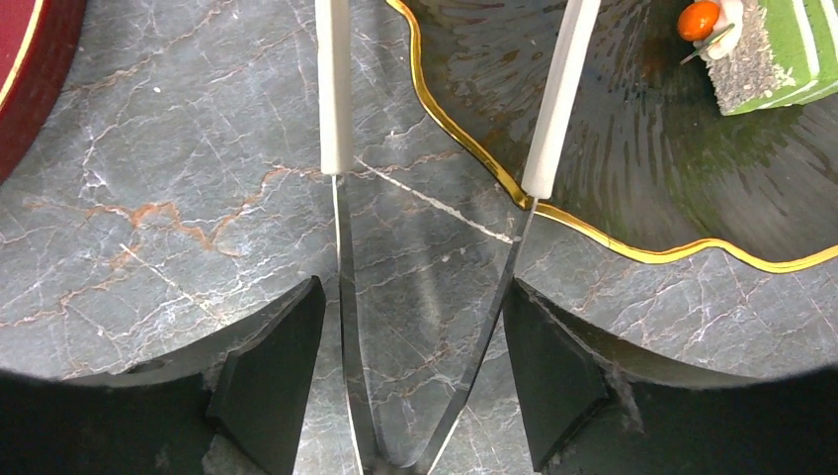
<question>Is the strip of image to the left of the green cake at <775, 71> wider than the strip to its right?</question>
<answer>Yes.</answer>
<question>Suppose I mirror this picture across its vertical axis. Would the glossy red tray at <39, 22> then appear on the right or left?</question>
<answer>Right.</answer>
